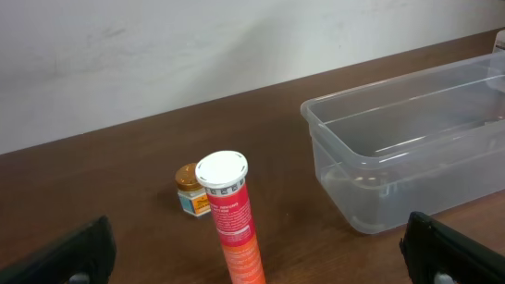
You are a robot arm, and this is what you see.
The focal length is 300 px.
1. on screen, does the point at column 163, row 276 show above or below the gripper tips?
Below.
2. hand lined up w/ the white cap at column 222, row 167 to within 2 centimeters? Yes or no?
No.
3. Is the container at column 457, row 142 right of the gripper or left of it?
Right.
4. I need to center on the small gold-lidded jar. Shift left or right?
Left.
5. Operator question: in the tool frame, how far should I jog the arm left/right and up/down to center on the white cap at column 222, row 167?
2.3 centimeters to the left and 3.3 centimeters down.
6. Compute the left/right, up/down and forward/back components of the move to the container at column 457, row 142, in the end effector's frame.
16.3 centimeters to the right, 5.1 centimeters down and 14.5 centimeters forward.
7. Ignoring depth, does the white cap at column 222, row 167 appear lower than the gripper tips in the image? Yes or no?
No.
